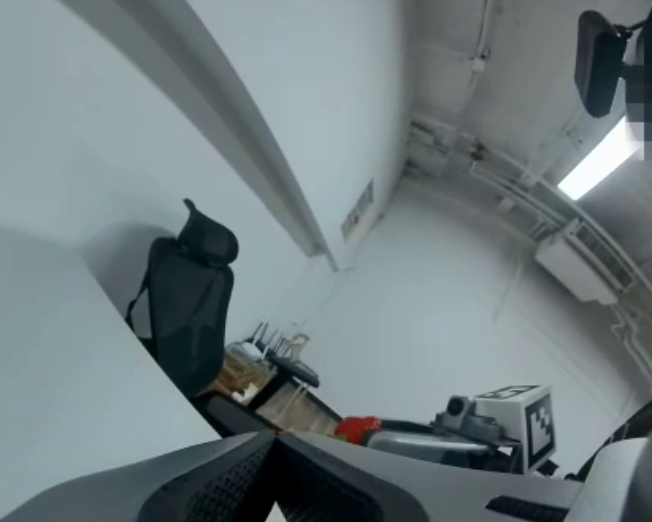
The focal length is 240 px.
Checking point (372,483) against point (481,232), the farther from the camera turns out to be point (481,232).
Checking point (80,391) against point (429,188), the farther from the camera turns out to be point (429,188).
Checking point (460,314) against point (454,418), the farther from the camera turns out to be point (460,314).
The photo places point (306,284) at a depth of 2.34m.
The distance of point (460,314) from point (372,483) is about 2.89m.
